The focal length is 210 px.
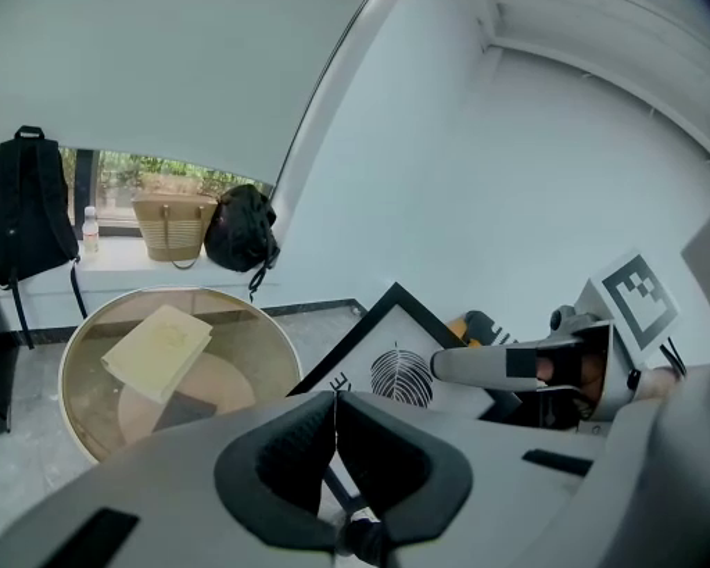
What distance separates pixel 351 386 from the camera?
0.196 metres

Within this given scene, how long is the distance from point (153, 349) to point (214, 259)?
2.125 feet

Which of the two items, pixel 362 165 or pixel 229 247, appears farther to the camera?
pixel 362 165

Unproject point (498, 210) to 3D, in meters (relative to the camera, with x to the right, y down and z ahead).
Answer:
(1.074, -0.549, 1.387)

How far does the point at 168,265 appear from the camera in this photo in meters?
0.704

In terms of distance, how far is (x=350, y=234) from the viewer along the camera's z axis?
1443 mm

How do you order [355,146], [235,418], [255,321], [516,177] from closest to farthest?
[235,418] < [255,321] < [355,146] < [516,177]

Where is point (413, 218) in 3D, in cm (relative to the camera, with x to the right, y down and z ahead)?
(51.0, -56.1, 175.5)

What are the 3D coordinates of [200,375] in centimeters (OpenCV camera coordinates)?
(-55.5, 33.3, 60.5)

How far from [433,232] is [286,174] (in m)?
1.211

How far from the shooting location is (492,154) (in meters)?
1.358

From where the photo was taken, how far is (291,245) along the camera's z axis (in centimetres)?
113.5

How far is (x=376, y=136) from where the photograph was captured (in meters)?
1.087

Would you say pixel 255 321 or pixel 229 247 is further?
pixel 229 247

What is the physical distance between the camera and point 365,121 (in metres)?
0.973

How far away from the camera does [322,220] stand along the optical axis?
1.189m

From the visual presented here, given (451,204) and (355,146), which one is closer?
(355,146)

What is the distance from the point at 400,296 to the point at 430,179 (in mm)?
1799

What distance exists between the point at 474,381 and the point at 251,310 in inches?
28.37

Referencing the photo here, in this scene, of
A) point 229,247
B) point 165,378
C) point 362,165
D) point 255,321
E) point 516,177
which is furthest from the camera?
point 516,177

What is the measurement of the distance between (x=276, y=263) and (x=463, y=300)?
1.395 metres

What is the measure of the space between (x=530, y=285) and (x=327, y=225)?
146.6cm

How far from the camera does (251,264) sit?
952mm
